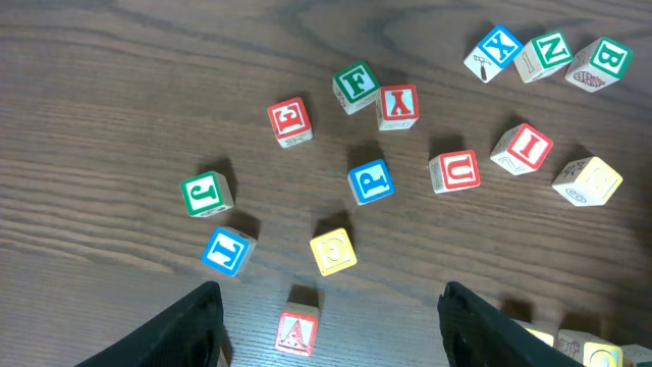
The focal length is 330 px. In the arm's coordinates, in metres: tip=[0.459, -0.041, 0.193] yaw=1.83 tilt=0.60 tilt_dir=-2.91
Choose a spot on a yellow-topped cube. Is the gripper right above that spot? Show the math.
Yellow-topped cube: at (331, 246)
Where the gripper would land: (322, 256)
Error right in the image ≈ 0.007 m
Error up in the image ≈ 0.008 m
Image right, in the arm's axes = (cos(yaw), sin(yaw)) = (cos(1.83), sin(1.83)) = (-0.256, 0.967)
Image up, in the arm's axes = (-sin(yaw), cos(yaw)) = (-0.967, -0.256)
Move = error right × image right + error up × image up = 0.007 × (-0.256, 0.967) + 0.008 × (-0.967, -0.256) = (-0.010, 0.005) m
New position = tip + move = (0.459, -0.041) + (-0.010, 0.005) = (0.449, -0.036) m
Length of the move = √((-0.010)² + 0.005²) = 0.011 m
Lined up (within 0.02 m)? 0.011 < 0.02, so yes
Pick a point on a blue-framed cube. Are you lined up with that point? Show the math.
Blue-framed cube: at (370, 178)
Where the gripper would land: (322, 256)
Error right in the image ≈ 0.038 m
Error up in the image ≈ 0.062 m
Image right, in the arm's axes = (cos(yaw), sin(yaw)) = (cos(1.83), sin(1.83)) = (-0.256, 0.967)
Image up, in the arm's axes = (-sin(yaw), cos(yaw)) = (-0.967, -0.256)
Move = error right × image right + error up × image up = 0.038 × (-0.256, 0.967) + 0.062 × (-0.967, -0.256) = (-0.070, 0.021) m
New position = tip + move = (0.459, -0.041) + (-0.070, 0.021) = (0.389, -0.020) m
Length of the move = √((-0.070)² + 0.021²) = 0.073 m
Lined up (within 0.02 m)? 0.073 ≥ 0.02, so no
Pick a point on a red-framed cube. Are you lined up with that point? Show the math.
Red-framed cube: at (288, 116)
Where the gripper would land: (322, 256)
Error right in the image ≈ -0.029 m
Error up in the image ≈ 0.114 m
Image right, in the arm's axes = (cos(yaw), sin(yaw)) = (cos(1.83), sin(1.83)) = (-0.256, 0.967)
Image up, in the arm's axes = (-sin(yaw), cos(yaw)) = (-0.967, -0.256)
Move = error right × image right + error up × image up = -0.029 × (-0.256, 0.967) + 0.114 × (-0.967, -0.256) = (-0.103, -0.057) m
New position = tip + move = (0.459, -0.041) + (-0.103, -0.057) = (0.356, -0.098) m
Length of the move = √((-0.103)² + (-0.057)²) = 0.118 m
Lined up (within 0.02 m)? 0.118 ≥ 0.02, so no
